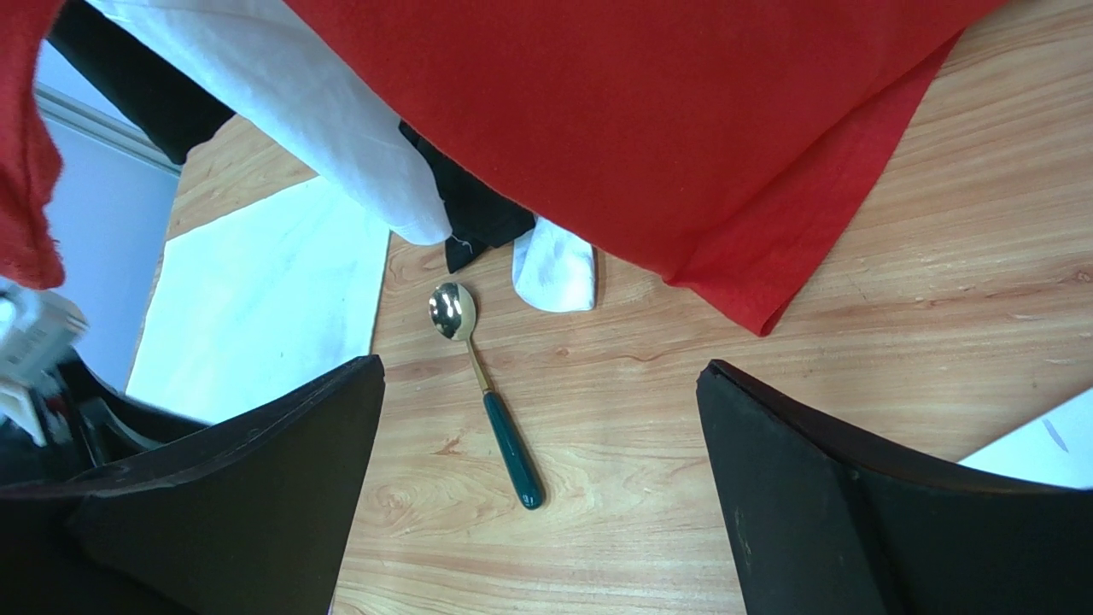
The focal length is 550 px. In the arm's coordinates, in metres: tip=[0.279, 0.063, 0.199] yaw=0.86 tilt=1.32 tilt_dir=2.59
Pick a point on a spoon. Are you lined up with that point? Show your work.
Spoon: pixel (492, 401)
Where the gripper would land if lowered vertically: (729, 449)
Gap right in the picture ≈ -0.153 m
Gap up in the picture ≈ 0.045 m
Picture right, in the arm's axes = (cos(yaw), sin(yaw)) = (cos(0.86), sin(0.86)) = (0.652, 0.758)
Picture up, in the arm's axes = (-sin(yaw), cos(yaw)) = (-0.758, 0.652)
Move = gap right · picture right + gap up · picture up = -0.153 · (0.652, 0.758) + 0.045 · (-0.758, 0.652) = (-0.134, -0.087) m
Target = tip + move = (0.279, 0.063) + (-0.134, -0.087) = (0.145, -0.024) m
Length of the move = √((-0.134)² + (-0.087)²) = 0.160 m
Lined up (within 0.02 m)? 0.160 ≥ 0.02, so no
